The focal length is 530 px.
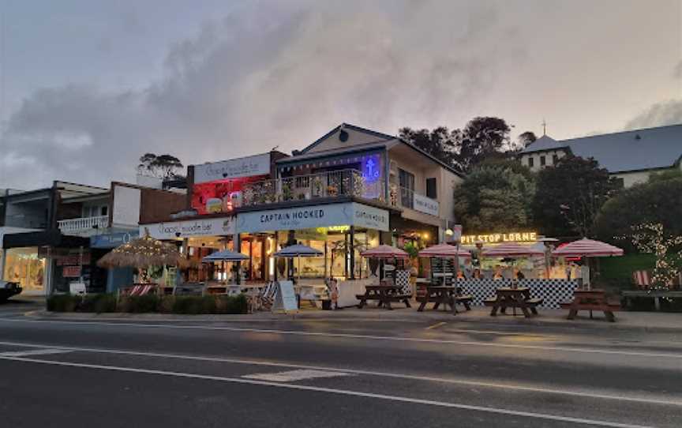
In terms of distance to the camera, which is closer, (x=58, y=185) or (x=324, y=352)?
(x=324, y=352)

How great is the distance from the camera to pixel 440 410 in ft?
19.2

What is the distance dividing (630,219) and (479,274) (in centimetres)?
1027

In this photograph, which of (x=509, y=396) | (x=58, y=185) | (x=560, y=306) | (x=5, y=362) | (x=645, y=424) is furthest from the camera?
(x=58, y=185)

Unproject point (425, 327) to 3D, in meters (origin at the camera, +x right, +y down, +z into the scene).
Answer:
(2.44, 3.29, 15.30)

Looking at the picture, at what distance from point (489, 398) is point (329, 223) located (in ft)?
55.8

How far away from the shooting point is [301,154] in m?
29.6

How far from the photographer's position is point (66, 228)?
36531 mm

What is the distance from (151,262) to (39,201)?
24856 mm

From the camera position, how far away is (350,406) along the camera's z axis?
6.06 metres

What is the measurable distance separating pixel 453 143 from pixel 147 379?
70.9 metres

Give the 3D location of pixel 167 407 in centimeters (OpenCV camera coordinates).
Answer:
(-200, 223, 606)

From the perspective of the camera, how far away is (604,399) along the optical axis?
644cm

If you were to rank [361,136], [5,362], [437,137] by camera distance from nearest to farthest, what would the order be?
[5,362] → [361,136] → [437,137]

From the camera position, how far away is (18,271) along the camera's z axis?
3944 cm

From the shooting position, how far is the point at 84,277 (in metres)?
35.5

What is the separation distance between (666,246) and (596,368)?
15615mm

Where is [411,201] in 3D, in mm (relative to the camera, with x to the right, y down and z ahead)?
(3866, -669, 28781)

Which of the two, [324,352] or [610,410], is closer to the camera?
[610,410]

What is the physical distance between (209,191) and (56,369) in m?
24.3

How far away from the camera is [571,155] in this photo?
4450 centimetres

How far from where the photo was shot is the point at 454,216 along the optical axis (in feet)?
114

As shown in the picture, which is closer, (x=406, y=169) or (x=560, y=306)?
(x=560, y=306)
